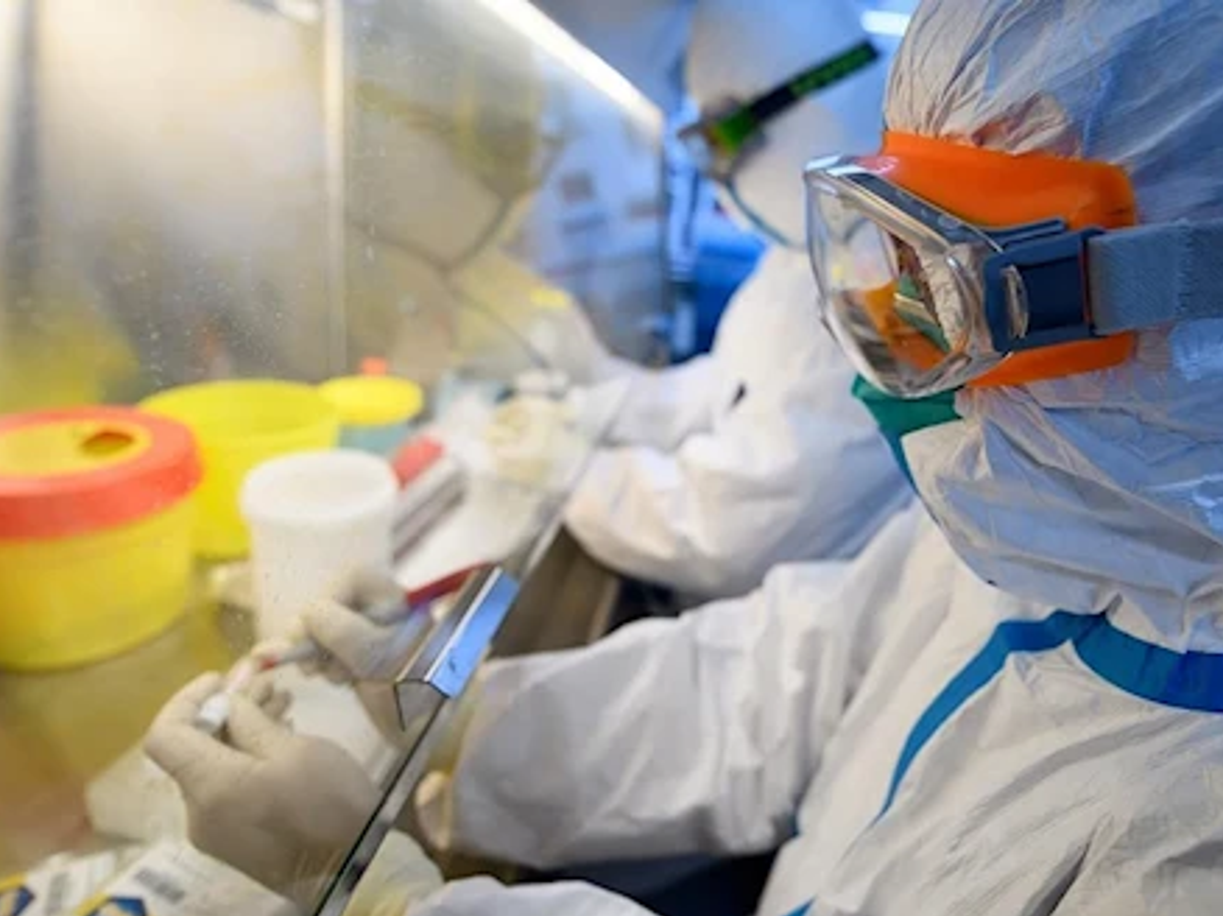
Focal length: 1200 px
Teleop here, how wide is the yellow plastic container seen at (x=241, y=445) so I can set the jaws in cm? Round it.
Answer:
To fit around the yellow plastic container seen at (x=241, y=445), the fingers should spread 11 centimetres.
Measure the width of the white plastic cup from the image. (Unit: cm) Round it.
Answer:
Measured across, the white plastic cup comes to 9 centimetres.
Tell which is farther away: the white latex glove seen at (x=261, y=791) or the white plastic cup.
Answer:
Of the two, the white latex glove seen at (x=261, y=791) and the white plastic cup, the farther is the white plastic cup.
